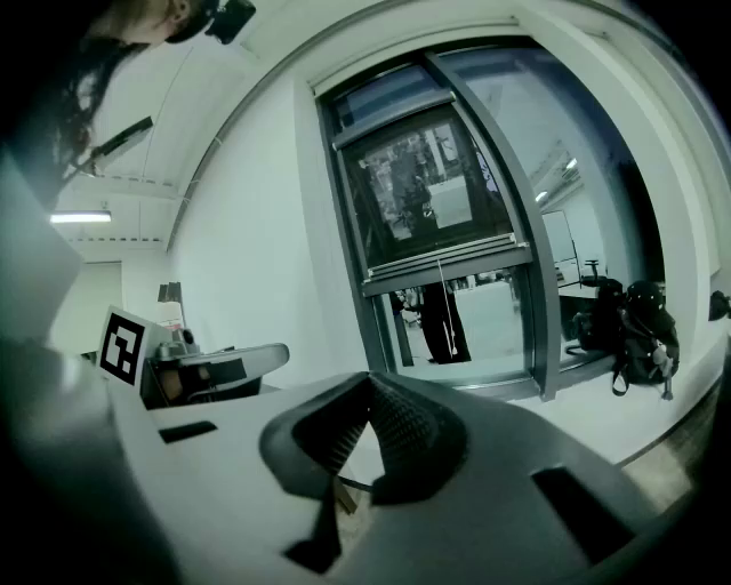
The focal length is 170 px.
### Work out how far the bar at pixel column 441, row 255 is from the surface at column 307, row 349. [cm] No need to be exact.
about 66 cm

### Which of these two is further from the camera: the surface at column 307, row 349, the surface at column 348, row 291?
the surface at column 348, row 291

### What's the distance to the bar at pixel column 441, row 255 from the camera position in cm? No need to be exact.
about 68 cm

### For this image, determine the depth of the surface at column 394, row 309. [cm] No need to be exact.
about 86 cm

### Depth to the surface at column 495, row 203, please. [cm] No need to be exact.
about 56 cm

